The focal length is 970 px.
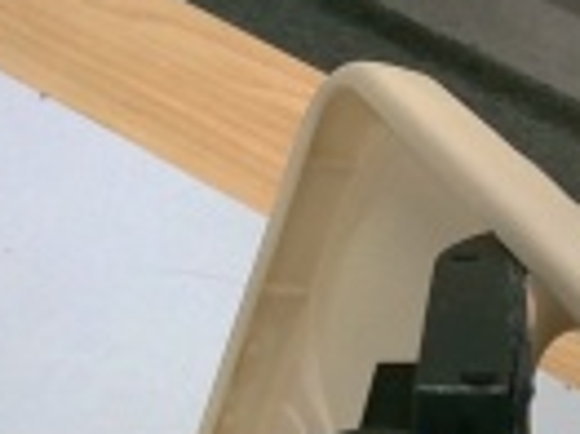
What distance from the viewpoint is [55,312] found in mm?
291

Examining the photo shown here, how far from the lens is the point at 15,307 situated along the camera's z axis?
291 millimetres

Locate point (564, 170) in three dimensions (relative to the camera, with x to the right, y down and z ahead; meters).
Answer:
(0.384, -0.066, 1.308)

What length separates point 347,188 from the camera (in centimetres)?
13.0

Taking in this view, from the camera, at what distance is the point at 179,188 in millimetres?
327

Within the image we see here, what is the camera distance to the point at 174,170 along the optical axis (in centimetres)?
33.2

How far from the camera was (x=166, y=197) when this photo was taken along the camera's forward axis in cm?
32.4

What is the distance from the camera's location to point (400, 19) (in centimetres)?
150.5

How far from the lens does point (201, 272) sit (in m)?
0.304

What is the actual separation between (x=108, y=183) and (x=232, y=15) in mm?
1180

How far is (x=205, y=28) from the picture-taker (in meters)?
0.417

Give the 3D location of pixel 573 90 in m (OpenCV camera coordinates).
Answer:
(0.433, -0.195, 1.429)

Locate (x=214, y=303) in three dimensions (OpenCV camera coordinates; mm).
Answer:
(-20, 26, 297)
